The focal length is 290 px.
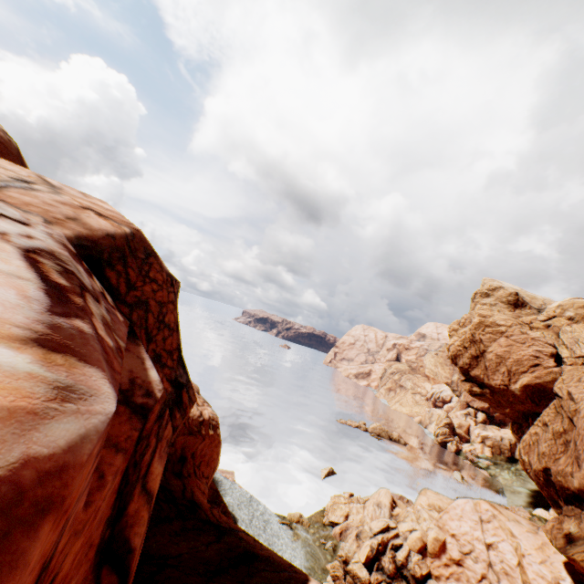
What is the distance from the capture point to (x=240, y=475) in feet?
127

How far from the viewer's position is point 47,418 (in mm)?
1899

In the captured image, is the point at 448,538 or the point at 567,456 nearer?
the point at 567,456

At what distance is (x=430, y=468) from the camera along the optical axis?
60656mm

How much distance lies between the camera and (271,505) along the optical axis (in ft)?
114

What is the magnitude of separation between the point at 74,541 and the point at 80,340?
2.17 metres

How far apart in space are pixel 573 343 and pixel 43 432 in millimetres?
64771

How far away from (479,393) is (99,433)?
6596cm

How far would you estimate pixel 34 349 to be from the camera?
2.33 m

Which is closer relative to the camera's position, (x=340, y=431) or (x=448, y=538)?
(x=448, y=538)

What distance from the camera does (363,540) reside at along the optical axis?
2948 cm

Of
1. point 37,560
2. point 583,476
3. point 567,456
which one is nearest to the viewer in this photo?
point 37,560

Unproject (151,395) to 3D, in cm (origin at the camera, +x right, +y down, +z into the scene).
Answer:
(-254, 187, 526)

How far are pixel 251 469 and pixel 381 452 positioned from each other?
33277 mm

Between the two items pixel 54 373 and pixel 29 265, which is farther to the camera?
pixel 29 265

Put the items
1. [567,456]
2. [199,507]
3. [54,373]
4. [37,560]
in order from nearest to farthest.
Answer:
1. [37,560]
2. [54,373]
3. [199,507]
4. [567,456]

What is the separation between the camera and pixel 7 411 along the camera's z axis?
1.75 m

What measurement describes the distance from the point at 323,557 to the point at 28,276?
36977mm

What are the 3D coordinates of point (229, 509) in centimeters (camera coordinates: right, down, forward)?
(-628, 2187, 2934)

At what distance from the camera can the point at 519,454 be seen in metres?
26.0

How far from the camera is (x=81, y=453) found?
76.9 inches

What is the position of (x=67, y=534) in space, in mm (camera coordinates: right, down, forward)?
(-1898, 2053, 2475)

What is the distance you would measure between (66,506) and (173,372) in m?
5.96
